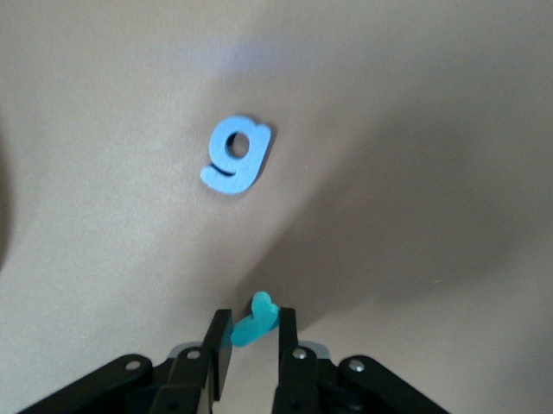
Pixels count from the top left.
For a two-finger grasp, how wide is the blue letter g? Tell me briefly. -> Around 0.024 m, I'd say.
